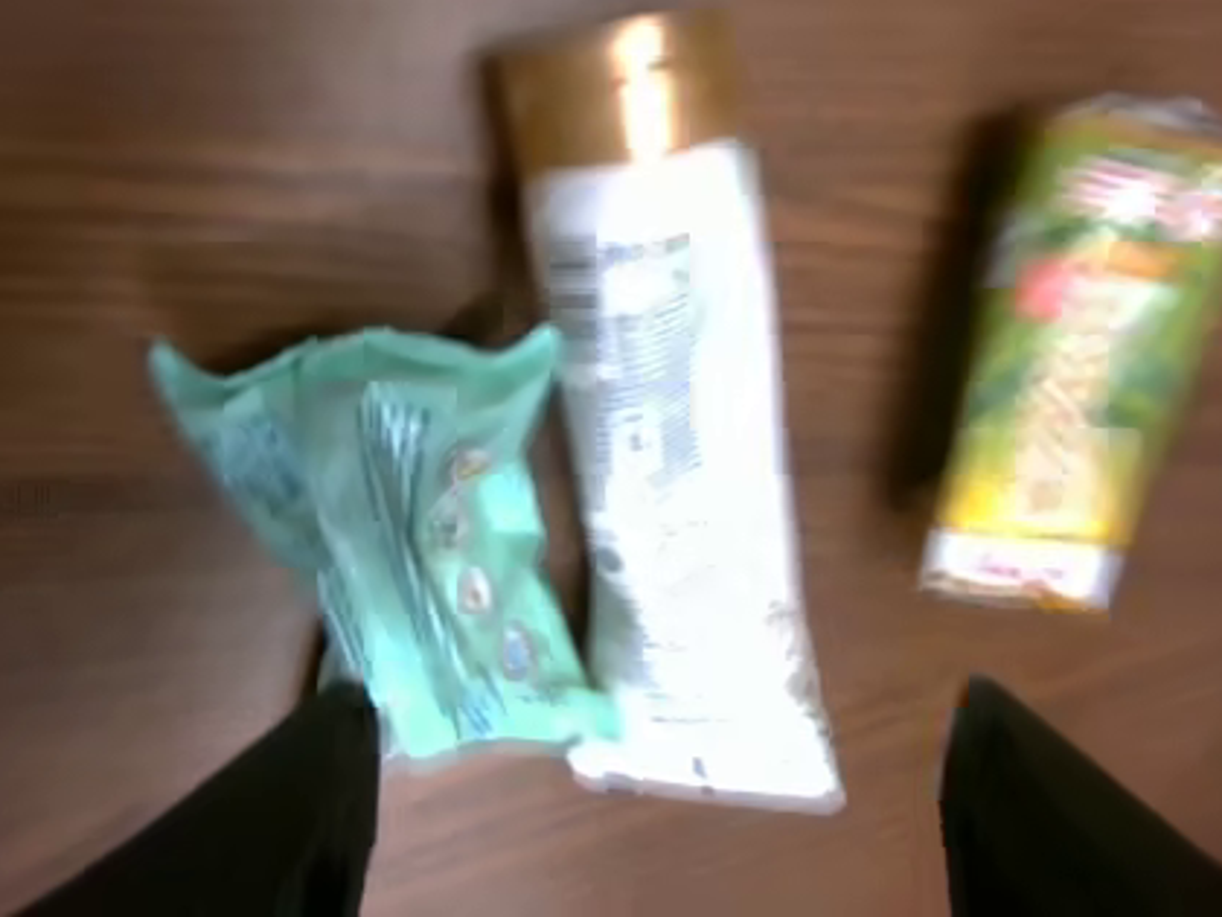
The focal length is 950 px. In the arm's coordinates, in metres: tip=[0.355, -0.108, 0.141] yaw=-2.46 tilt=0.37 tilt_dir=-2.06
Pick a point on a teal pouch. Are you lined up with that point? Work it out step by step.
Teal pouch: at (405, 537)
Spot straight below the gripper: (440, 356)
Offset right in the image ≈ -0.015 m
Offset up in the image ≈ -0.019 m
Image right, in the arm's axes = (cos(yaw), sin(yaw)) = (cos(-2.46), sin(-2.46)) = (-0.777, -0.630)
Image up, in the arm's axes = (-sin(yaw), cos(yaw)) = (0.630, -0.777)
Move = offset right · image right + offset up · image up = -0.015 · (-0.777, -0.630) + (-0.019) · (0.630, -0.777) = (0.000, 0.024) m
Target = tip + move = (0.355, -0.108) + (0.000, 0.024) = (0.355, -0.084) m
Length of the move = √(0.000² + 0.024²) = 0.024 m
Lined up (within 0.02 m)? 0.024 ≥ 0.02, so no
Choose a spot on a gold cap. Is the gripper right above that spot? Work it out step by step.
Gold cap: at (627, 94)
Spot straight below the gripper: (440, 356)
Offset right in the image ≈ 0.033 m
Offset up in the image ≈ 0.061 m
Image right, in the arm's axes = (cos(yaw), sin(yaw)) = (cos(-2.46), sin(-2.46)) = (-0.777, -0.630)
Image up, in the arm's axes = (-sin(yaw), cos(yaw)) = (0.630, -0.777)
Move = offset right · image right + offset up · image up = 0.033 · (-0.777, -0.630) + 0.061 · (0.630, -0.777) = (0.013, -0.068) m
Target = tip + move = (0.355, -0.108) + (0.013, -0.068) = (0.368, -0.176) m
Length of the move = √(0.013² + (-0.068)²) = 0.069 m
Lined up (within 0.02 m)? 0.069 ≥ 0.02, so no
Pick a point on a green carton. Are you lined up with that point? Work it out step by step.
Green carton: at (1083, 347)
Spot straight below the gripper: (440, 356)
Offset right in the image ≈ 0.156 m
Offset up in the image ≈ 0.001 m
Image right, in the arm's axes = (cos(yaw), sin(yaw)) = (cos(-2.46), sin(-2.46)) = (-0.777, -0.630)
Image up, in the arm's axes = (-sin(yaw), cos(yaw)) = (0.630, -0.777)
Move = offset right · image right + offset up · image up = 0.156 · (-0.777, -0.630) + 0.001 · (0.630, -0.777) = (-0.121, -0.099) m
Target = tip + move = (0.355, -0.108) + (-0.121, -0.099) = (0.234, -0.207) m
Length of the move = √((-0.121)² + (-0.099)²) = 0.156 m
Lined up (within 0.02 m)? 0.156 ≥ 0.02, so no
